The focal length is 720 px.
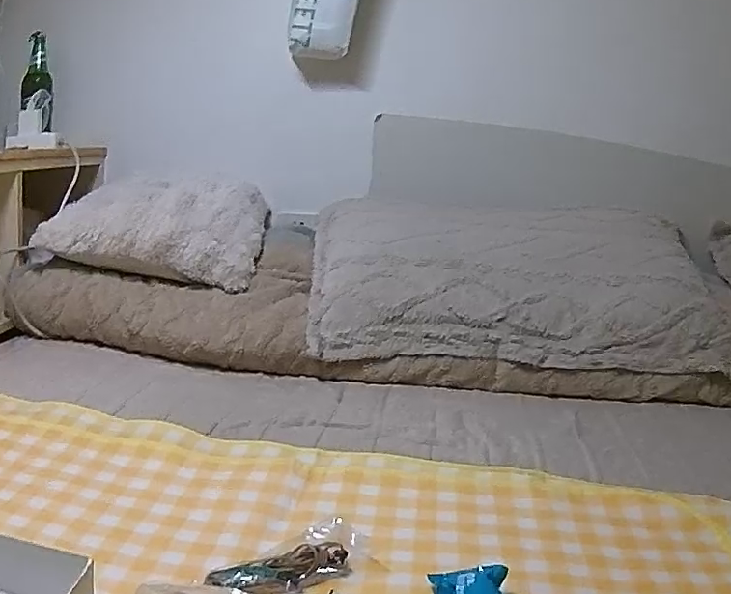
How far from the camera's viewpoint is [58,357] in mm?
1025

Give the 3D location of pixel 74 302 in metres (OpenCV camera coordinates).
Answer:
(-0.469, -0.007, 1.102)

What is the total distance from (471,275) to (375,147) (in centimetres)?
41.7

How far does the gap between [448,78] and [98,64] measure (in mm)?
733

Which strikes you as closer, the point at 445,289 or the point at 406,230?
the point at 445,289

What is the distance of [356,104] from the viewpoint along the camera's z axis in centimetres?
140.9

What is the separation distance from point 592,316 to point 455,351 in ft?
0.75

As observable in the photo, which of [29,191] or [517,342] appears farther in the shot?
[29,191]

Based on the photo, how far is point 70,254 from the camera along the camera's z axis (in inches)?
44.21

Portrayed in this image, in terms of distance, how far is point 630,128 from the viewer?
54.00 inches

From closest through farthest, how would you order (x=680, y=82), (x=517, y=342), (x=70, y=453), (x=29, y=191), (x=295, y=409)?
1. (x=70, y=453)
2. (x=295, y=409)
3. (x=517, y=342)
4. (x=29, y=191)
5. (x=680, y=82)

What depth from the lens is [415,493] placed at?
27.60 inches

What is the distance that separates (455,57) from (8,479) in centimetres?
111.5

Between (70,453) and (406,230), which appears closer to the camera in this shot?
(70,453)

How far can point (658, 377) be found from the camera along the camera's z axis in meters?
1.05

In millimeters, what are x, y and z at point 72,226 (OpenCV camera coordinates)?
(-484, -135, 1132)

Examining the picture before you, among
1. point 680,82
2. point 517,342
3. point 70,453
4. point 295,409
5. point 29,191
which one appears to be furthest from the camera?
point 680,82

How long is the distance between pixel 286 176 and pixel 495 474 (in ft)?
2.88

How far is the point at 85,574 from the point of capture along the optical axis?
1.464ft

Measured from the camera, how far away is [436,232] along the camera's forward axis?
4.077 ft

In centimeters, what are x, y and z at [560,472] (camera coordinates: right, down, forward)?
(22.2, 19.5, 77.6)

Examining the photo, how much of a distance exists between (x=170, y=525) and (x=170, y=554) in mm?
50

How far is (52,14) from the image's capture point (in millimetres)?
1413
